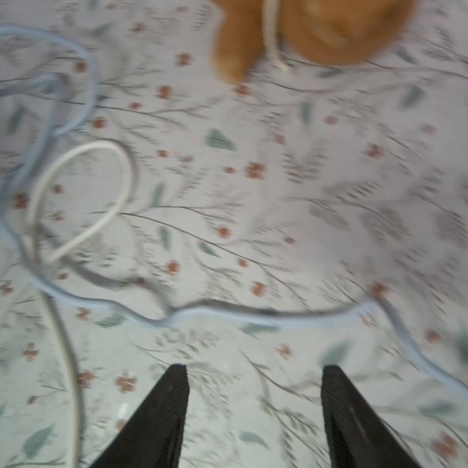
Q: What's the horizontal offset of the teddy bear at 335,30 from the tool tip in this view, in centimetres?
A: right: 6.1 centimetres
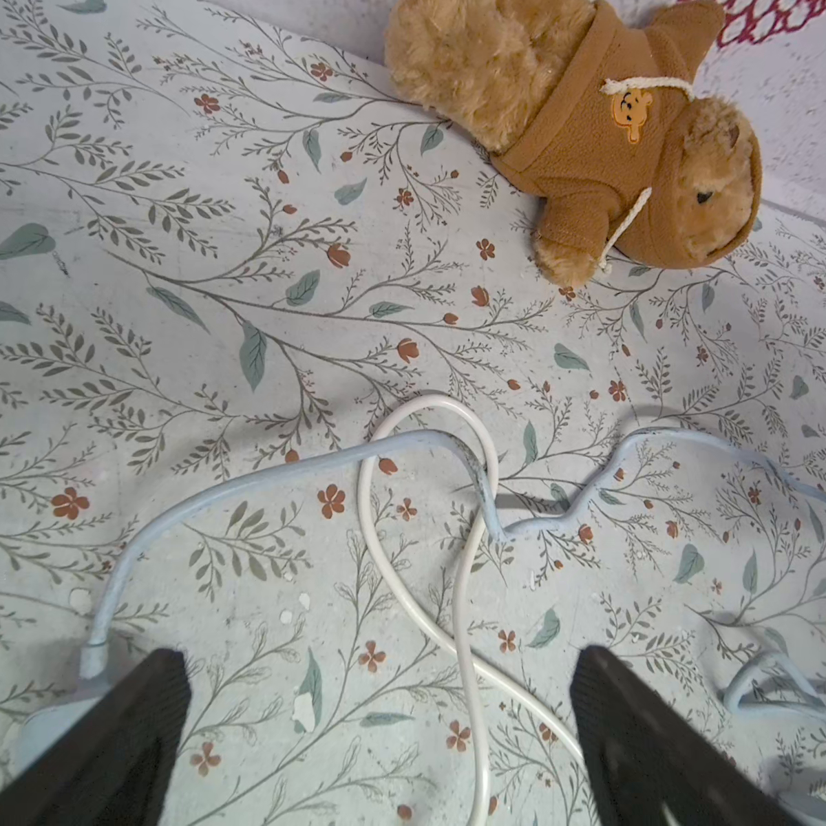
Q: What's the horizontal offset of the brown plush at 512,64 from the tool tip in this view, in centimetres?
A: right: 7.5 centimetres
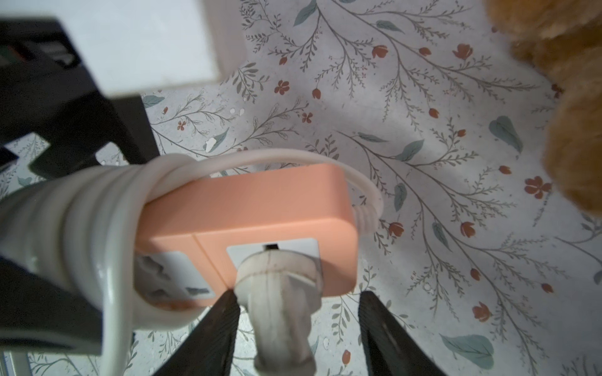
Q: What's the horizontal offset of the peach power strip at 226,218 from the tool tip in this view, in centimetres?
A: left: 2.7 centimetres
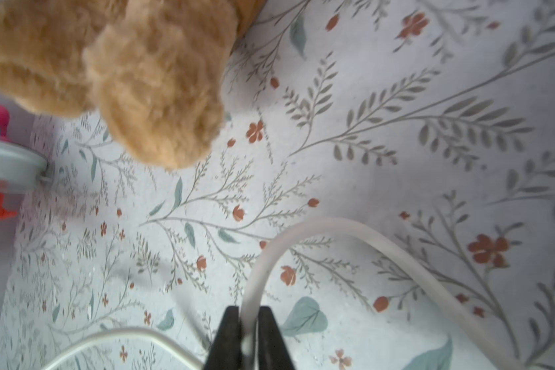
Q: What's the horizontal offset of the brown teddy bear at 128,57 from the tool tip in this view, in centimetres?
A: left: 4.6 centimetres
